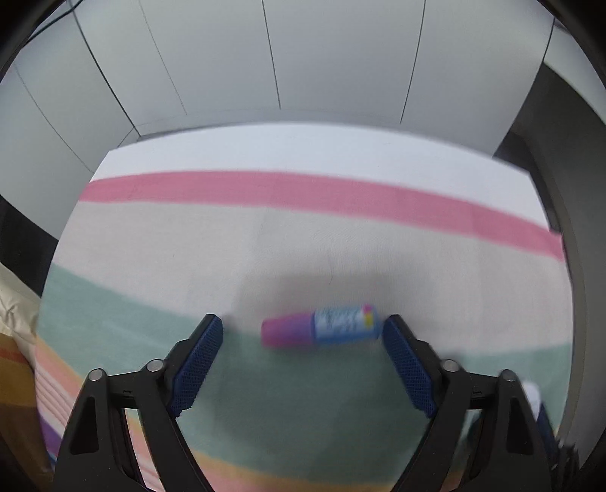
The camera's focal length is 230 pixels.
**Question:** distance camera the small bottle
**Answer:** 10.4 centimetres from the camera.

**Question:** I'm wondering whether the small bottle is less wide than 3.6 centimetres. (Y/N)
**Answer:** Y

